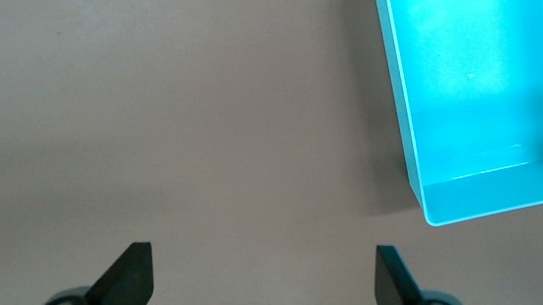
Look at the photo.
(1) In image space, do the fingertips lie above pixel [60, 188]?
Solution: no
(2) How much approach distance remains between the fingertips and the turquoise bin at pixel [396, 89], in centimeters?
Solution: 35.1 centimetres
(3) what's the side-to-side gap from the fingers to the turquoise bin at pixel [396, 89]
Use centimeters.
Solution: right by 15.3 centimetres
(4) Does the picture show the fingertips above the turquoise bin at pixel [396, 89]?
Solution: no
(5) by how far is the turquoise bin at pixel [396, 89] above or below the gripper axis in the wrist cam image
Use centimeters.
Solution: up by 5.4 centimetres
